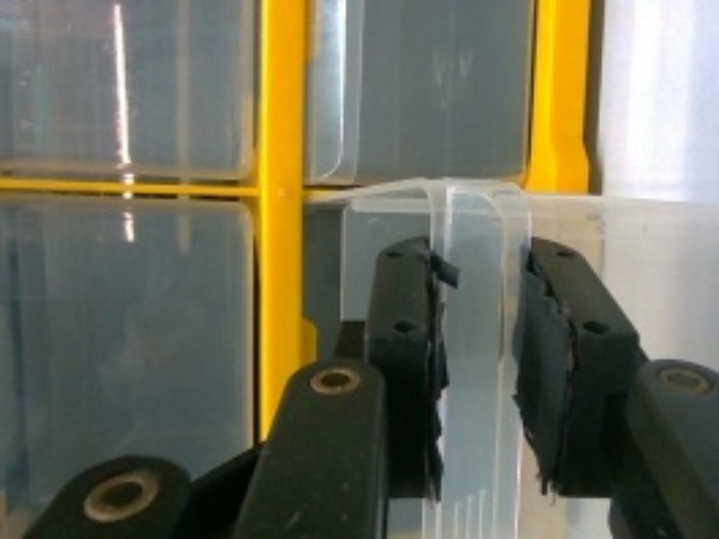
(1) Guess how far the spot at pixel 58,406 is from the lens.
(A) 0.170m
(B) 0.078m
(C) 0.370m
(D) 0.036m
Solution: (A)
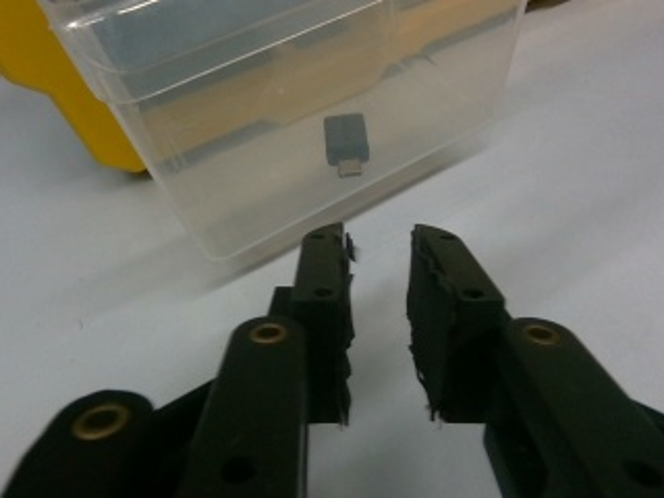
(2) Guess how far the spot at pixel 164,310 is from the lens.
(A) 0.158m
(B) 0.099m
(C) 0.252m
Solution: (A)
